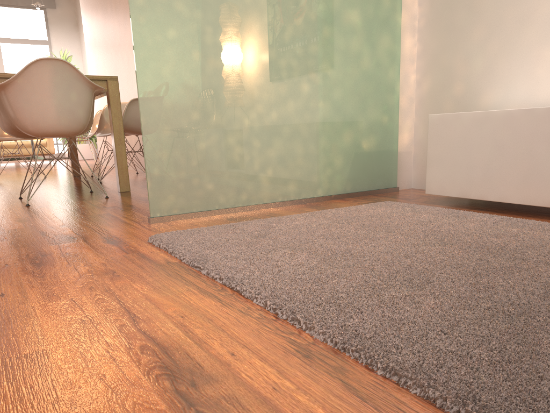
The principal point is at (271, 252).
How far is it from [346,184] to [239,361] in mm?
2062

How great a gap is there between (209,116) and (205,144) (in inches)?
5.1

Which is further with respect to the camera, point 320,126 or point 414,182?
point 414,182

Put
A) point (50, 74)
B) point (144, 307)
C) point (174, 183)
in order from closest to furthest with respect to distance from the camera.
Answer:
point (144, 307)
point (174, 183)
point (50, 74)

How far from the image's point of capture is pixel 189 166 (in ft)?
7.31

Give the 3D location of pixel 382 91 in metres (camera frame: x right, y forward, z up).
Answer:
(0.65, 2.75, 0.94)

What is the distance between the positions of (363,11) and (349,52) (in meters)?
0.24

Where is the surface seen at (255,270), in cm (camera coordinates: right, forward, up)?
(-4, 130, -5)

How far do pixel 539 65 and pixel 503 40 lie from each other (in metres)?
0.25

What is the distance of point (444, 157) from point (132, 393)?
2.00 metres

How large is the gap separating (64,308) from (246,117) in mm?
1500

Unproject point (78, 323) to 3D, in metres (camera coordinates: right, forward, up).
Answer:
(-0.42, 1.02, -0.15)

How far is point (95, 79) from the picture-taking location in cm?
328

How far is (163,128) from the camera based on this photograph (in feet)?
6.99

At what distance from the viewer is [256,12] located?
226 cm

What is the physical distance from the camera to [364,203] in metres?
2.55

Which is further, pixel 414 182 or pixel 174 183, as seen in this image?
pixel 414 182

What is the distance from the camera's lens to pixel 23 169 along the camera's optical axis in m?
6.95

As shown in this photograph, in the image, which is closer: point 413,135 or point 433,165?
point 433,165

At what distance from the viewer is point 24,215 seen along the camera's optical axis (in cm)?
256

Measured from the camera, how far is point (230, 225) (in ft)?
6.41

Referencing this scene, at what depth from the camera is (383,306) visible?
3.26ft

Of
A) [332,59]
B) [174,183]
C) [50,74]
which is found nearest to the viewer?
[174,183]
